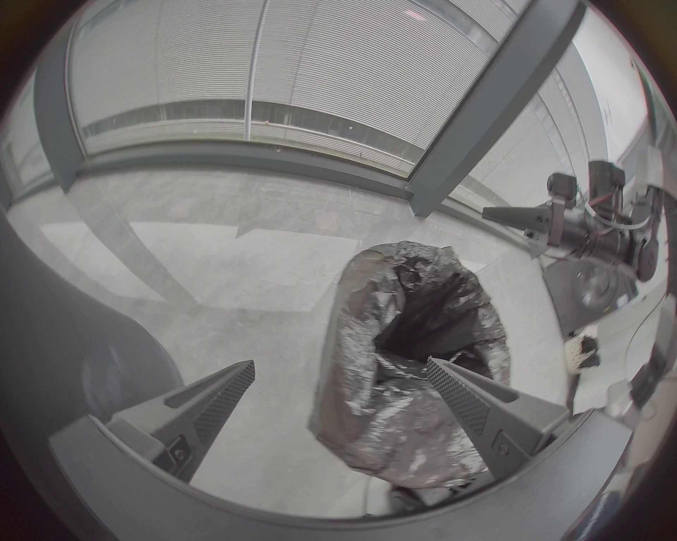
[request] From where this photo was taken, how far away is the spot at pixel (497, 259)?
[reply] Relative to the camera, the spot at pixel (497, 259) sits at a depth of 0.764 m.
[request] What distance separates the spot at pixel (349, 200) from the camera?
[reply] The spot at pixel (349, 200) lies at roughly 0.533 m from the camera.
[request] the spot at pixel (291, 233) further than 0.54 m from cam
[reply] no
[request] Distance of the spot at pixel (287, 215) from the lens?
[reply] The spot at pixel (287, 215) lies at roughly 0.430 m from the camera.
